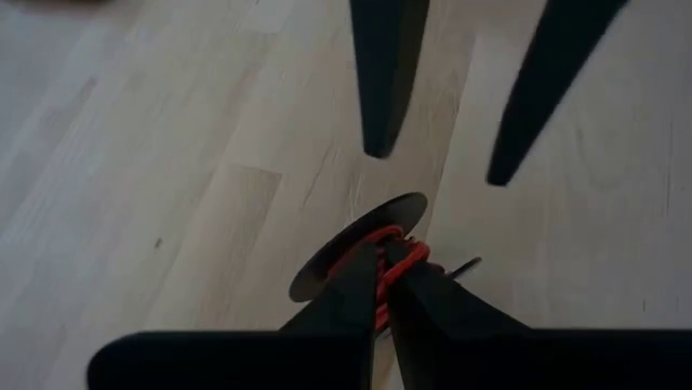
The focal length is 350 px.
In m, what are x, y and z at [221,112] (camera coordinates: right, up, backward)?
(-0.082, 0.056, -0.226)

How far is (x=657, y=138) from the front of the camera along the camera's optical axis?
17.1 centimetres

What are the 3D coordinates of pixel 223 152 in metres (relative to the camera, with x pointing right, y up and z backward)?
(-0.077, 0.028, -0.215)

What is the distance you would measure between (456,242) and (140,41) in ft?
0.892

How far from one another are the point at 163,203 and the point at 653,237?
0.255m

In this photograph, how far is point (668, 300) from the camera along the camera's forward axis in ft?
0.481

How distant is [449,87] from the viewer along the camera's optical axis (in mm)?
202

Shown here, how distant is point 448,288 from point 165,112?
9.05 inches

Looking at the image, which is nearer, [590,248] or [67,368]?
[590,248]

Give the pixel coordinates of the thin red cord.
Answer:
[410, 260]

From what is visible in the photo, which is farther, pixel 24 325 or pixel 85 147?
pixel 85 147

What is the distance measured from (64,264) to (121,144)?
0.082 m

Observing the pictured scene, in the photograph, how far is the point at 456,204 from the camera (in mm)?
177

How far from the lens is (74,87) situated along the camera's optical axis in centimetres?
26.1

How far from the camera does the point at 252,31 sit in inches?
9.70

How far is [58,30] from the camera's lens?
289 mm

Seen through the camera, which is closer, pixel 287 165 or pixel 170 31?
pixel 287 165

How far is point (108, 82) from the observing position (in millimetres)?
256
